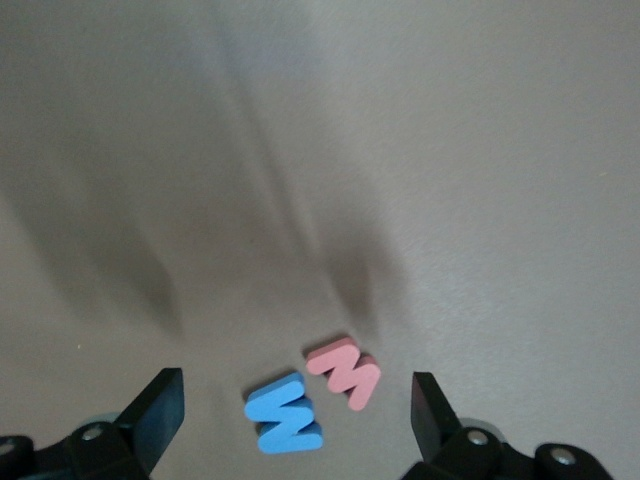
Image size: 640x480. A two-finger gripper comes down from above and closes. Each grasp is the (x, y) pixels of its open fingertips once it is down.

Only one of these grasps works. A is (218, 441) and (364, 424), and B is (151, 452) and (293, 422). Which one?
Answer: A

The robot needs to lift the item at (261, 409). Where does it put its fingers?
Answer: [[233, 425], [335, 399]]

